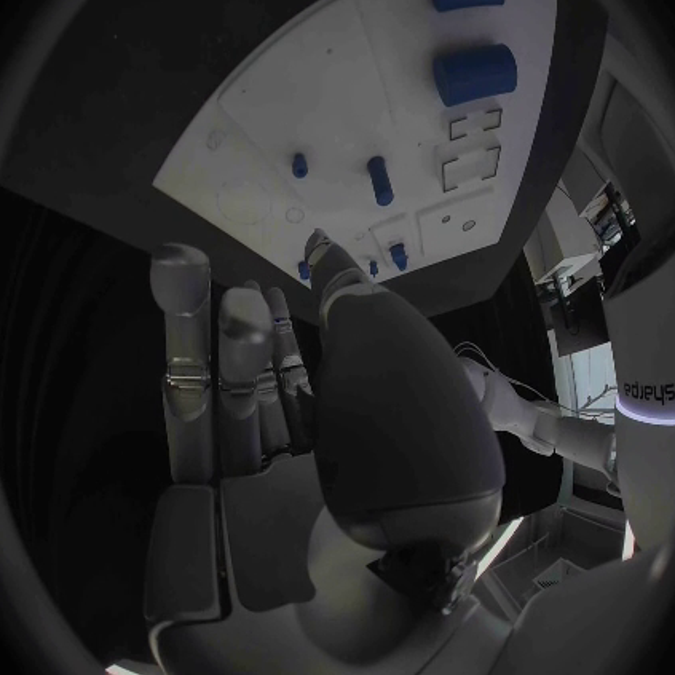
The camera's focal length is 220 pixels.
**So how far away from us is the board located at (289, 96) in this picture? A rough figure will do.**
113 mm

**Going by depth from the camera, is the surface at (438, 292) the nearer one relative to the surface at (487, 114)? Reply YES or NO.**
NO

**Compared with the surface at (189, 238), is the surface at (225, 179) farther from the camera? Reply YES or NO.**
NO

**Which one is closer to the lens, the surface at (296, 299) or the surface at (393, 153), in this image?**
the surface at (393, 153)

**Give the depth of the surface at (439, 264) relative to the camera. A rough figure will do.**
409 mm

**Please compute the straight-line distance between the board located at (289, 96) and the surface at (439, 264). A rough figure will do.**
387 mm

